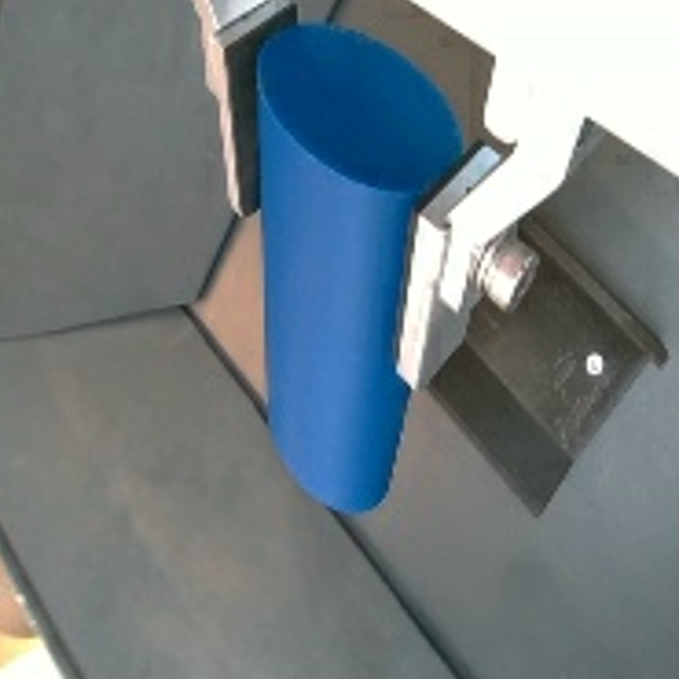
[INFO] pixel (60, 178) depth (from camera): 0.448 m
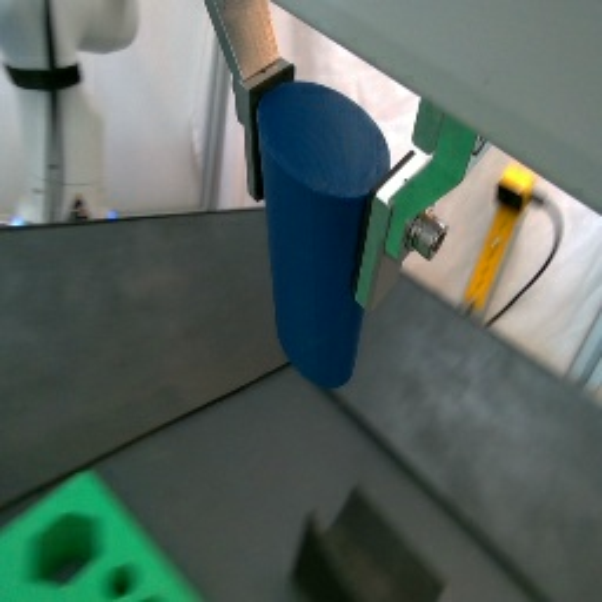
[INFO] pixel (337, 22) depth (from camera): 0.083 m
